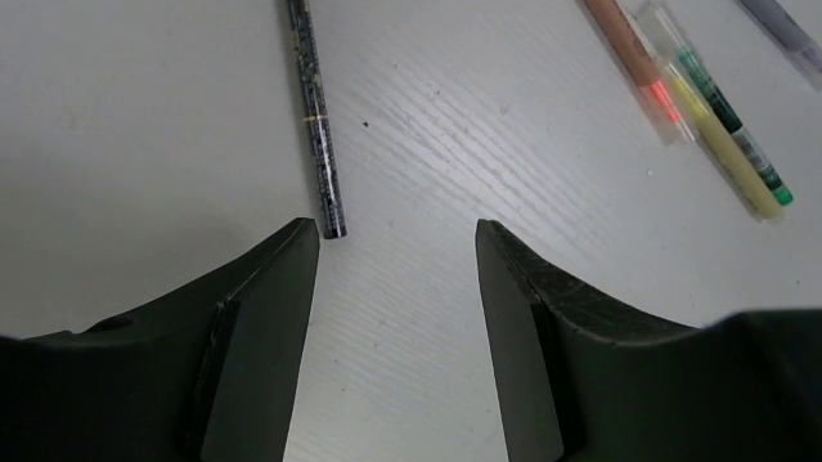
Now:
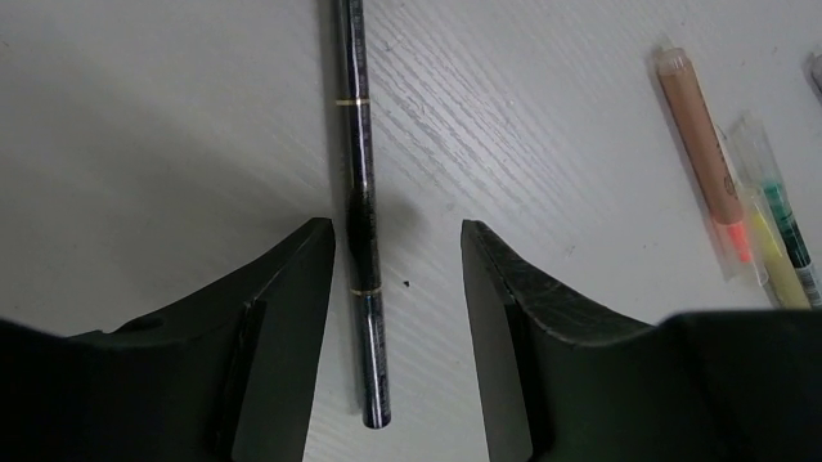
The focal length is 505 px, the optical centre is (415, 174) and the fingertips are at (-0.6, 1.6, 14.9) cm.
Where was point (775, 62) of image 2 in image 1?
out of view
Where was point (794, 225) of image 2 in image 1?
[716, 90]
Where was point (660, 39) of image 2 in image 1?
out of view
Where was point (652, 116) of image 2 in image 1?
out of view
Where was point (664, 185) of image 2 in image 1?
[585, 56]
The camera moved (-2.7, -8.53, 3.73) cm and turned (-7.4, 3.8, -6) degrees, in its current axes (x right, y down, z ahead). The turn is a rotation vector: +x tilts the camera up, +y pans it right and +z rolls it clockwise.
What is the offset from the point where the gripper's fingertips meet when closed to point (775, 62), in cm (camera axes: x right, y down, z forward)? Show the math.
In image 1: out of view, so can't triangulate
Depth ~ 21.7 cm
Right of the camera ~ 15.7 cm
Down from the camera ~ -4.9 cm
Offset = (right, down, depth) - fingertips = (15.7, -4.9, 21.7) - (-0.6, 1.6, 14.9) = (16.3, -6.5, 6.8) cm
Would closing now pinch that exact spot? no
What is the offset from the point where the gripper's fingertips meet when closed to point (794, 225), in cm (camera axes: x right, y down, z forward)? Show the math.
In image 1: (716, 90)
Lens distortion: small
Corrected for the turn = (716, 90) rotated by (7.4, -3.8, 6) degrees = (690, 56)
Shift in y = 56 - 225 = -169 px
Pixels from centre = 56 - 174 = -118 px
Depth = (focal length * move down - pixels from centre * move ahead) / shift = (505 * (-8.53) - (-118) * 3.73) / (-169) = (-4307.65 - (-440.14)) / (-169) = -3867.51 / (-169) = 22.9 cm
Right of the camera ~ 17.4 cm
Down from the camera ~ 2.4 cm
Offset = (right, down, depth) - fingertips = (17.4, 2.4, 22.9) - (-0.6, 1.6, 14.9) = (18.0, 0.8, 8.0) cm
Would closing now pinch that exact spot? no
